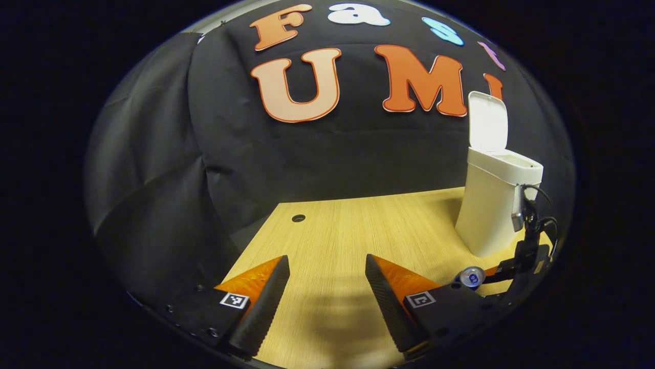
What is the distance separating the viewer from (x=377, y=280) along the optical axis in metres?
0.10

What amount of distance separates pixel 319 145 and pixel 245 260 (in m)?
0.51

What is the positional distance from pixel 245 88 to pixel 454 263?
0.91 metres

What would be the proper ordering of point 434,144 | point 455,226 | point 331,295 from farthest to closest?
1. point 434,144
2. point 455,226
3. point 331,295

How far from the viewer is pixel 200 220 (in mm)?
499

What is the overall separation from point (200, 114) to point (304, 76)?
1.421ft

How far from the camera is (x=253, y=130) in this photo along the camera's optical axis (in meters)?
0.56

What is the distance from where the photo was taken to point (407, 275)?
0.10 metres

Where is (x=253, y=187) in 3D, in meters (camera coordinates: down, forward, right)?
(-0.005, 0.682, -0.328)

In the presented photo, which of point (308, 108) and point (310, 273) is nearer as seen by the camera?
point (310, 273)

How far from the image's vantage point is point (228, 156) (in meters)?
0.57

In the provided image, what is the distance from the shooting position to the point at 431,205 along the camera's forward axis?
539 millimetres

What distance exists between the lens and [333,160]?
61.6 centimetres

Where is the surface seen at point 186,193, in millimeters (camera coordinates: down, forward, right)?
(21, 420, -497)

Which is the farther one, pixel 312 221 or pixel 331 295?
pixel 312 221

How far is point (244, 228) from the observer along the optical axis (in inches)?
27.28

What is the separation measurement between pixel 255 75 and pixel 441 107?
2.390ft

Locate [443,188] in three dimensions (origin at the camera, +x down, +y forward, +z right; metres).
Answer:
(0.000, 0.630, 0.550)

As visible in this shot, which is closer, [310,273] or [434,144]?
[310,273]

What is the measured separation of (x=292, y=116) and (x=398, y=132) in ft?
1.29

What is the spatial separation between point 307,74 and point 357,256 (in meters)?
0.67

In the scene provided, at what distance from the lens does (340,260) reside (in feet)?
1.23

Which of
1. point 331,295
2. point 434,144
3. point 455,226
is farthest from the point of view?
point 434,144
